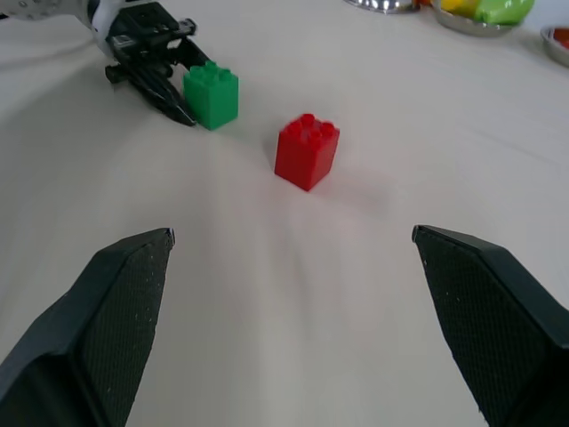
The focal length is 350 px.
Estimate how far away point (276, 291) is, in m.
0.19
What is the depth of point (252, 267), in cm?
20.3
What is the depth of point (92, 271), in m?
0.07
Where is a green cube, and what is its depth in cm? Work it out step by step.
Location: (210, 84)
Edge pixels: (210, 61), (210, 129)
Size in pixels = 129 - 61 = 68 px
Physical size ≈ 5.3 cm
Distance from the camera = focal length * physical size / size in pixels = 350 * 5.3 / 68 = 27.3 cm
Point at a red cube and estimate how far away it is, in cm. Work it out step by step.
Location: (308, 140)
Edge pixels: (291, 182), (318, 120)
Size in pixels = sqrt((318 - 291)^2 + (182 - 120)^2) = 68 px
Physical size ≈ 4.6 cm
Distance from the camera = focal length * physical size / size in pixels = 350 * 4.6 / 68 = 23.7 cm
